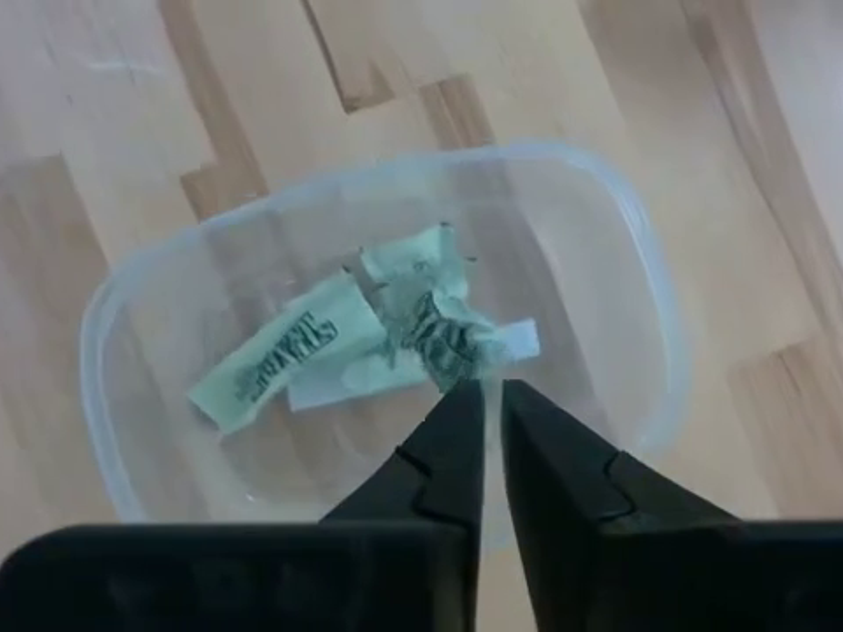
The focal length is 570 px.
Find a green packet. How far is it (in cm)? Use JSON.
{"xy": [325, 325], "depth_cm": 17.6}
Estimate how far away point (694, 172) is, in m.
0.197
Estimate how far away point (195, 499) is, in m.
0.176
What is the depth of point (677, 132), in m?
0.197
